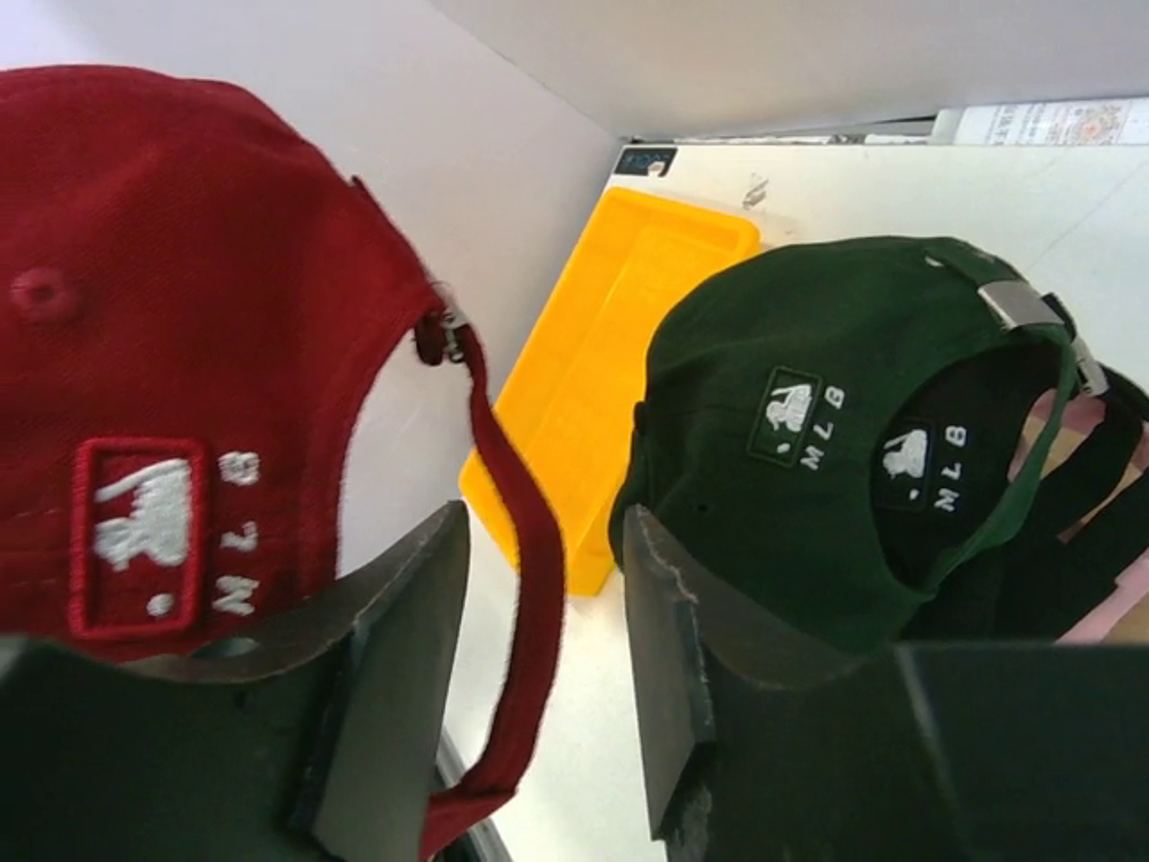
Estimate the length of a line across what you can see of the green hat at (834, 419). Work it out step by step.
Actual span: about 14.0 cm
Edges: (651, 348), (1033, 496)
Span in the image = sqrt((1033 - 651)^2 + (496 - 348)^2) = 410 px
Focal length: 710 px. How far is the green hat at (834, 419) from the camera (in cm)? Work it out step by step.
Distance from the camera = focal length * actual span / span in the image = 710 * 14.0 / 410 = 24.2 cm
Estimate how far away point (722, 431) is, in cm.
23.4
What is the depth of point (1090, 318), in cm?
40.4
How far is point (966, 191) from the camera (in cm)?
48.9
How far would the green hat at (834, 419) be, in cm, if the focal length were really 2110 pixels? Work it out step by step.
Distance from the camera = focal length * actual span / span in the image = 2110 * 14.0 / 410 = 72.0 cm
